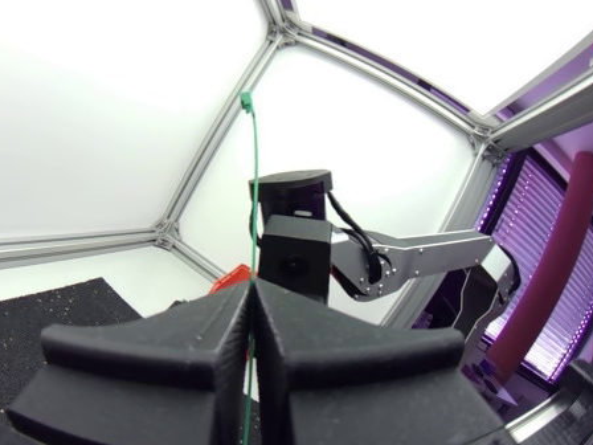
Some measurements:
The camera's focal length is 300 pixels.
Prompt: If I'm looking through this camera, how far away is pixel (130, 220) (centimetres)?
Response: Roughly 71.3 centimetres.

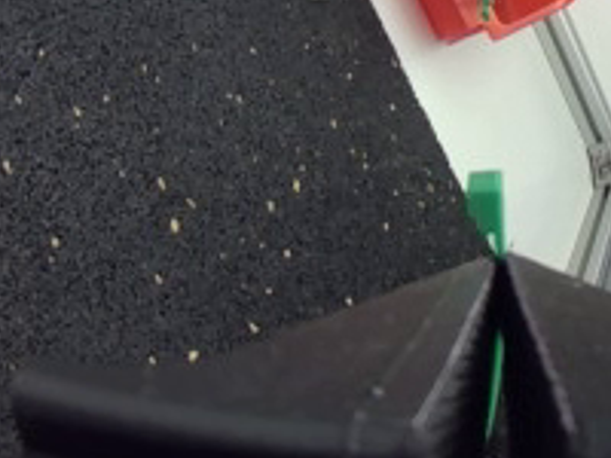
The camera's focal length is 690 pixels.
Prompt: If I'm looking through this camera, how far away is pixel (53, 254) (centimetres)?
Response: Roughly 27.0 centimetres.

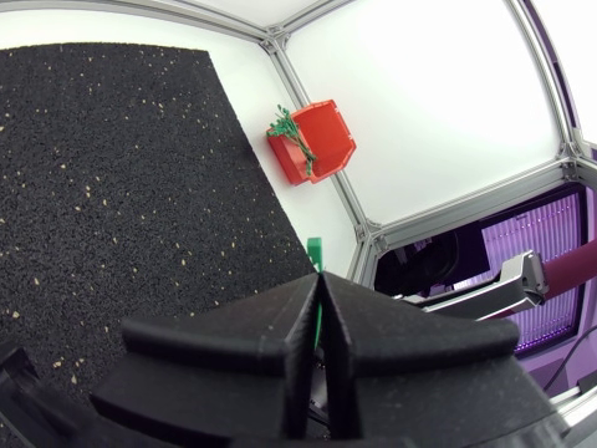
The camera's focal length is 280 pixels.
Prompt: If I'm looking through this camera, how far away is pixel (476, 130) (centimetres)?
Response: Roughly 66.4 centimetres.

